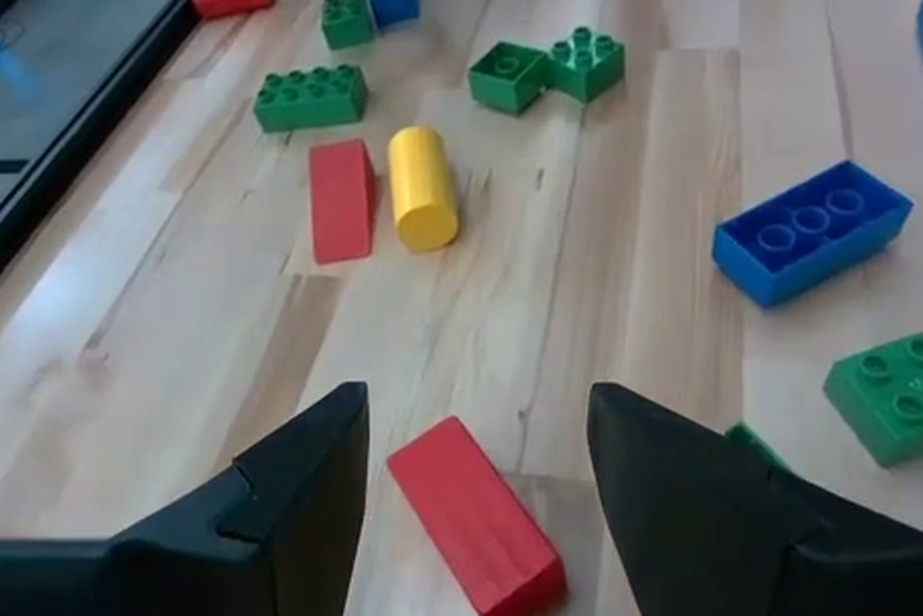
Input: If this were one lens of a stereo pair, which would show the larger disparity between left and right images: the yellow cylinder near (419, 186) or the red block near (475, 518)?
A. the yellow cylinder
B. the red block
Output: B
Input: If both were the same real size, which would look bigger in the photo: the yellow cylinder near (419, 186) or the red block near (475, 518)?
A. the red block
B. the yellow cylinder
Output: A
